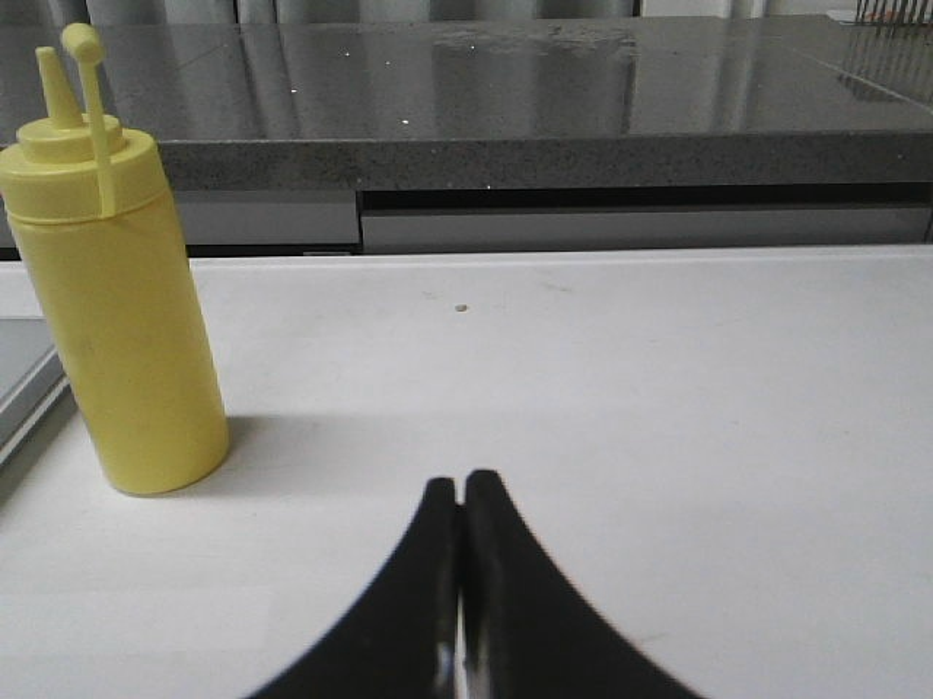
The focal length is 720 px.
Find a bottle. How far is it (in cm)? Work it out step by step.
Position in the image: (124, 312)
Endpoints: (42, 48), (175, 490)
Size in pixels = √((175 − 42)² + (490 − 48)²) = 462 px
True size ≈ 20.1 cm
Depth = focal length × true size / size in pixels = 720 × 20.1 / 462 = 31.3 cm
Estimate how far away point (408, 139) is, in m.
0.536
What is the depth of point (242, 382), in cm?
43.6
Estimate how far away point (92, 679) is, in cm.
27.1
